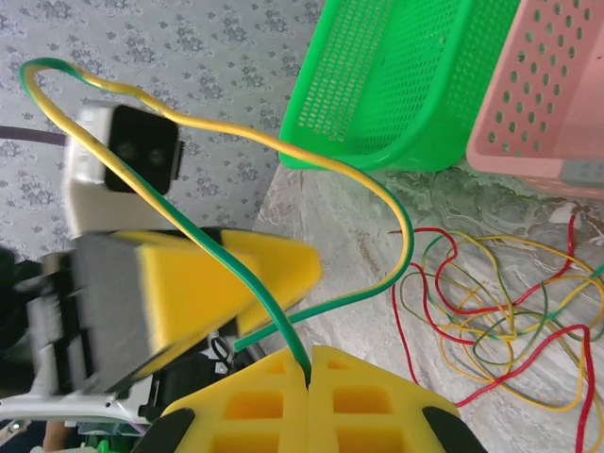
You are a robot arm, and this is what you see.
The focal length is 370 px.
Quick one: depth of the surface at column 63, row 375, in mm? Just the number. 146
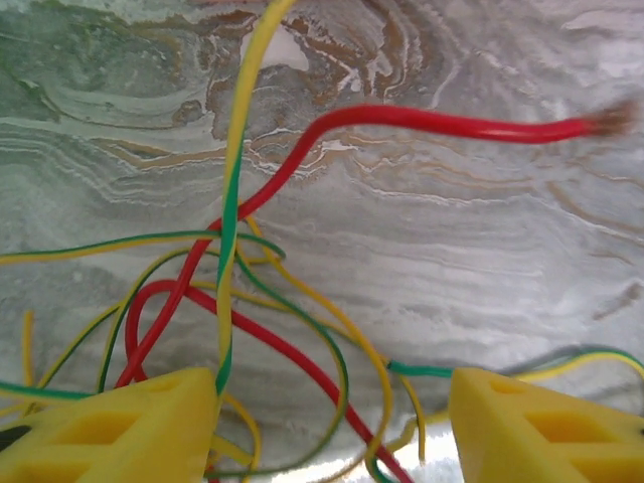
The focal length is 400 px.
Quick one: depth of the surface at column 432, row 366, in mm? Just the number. 125
